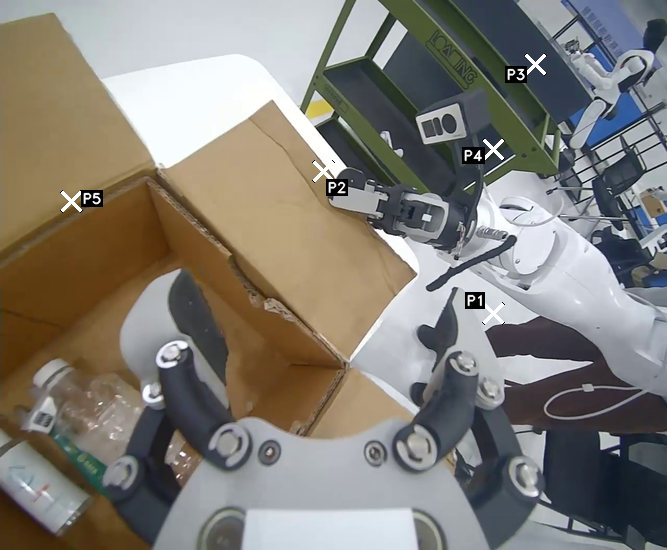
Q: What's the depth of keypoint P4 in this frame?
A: The depth is 1.002 meters.
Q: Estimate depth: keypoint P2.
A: Close to 0.257 meters.
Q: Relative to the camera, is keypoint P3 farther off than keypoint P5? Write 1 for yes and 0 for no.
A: 1
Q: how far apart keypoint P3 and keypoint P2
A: Close to 1.171 meters.
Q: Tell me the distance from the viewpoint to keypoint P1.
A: 1.570 meters.
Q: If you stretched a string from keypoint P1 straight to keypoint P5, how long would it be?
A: Roughly 1.909 meters.
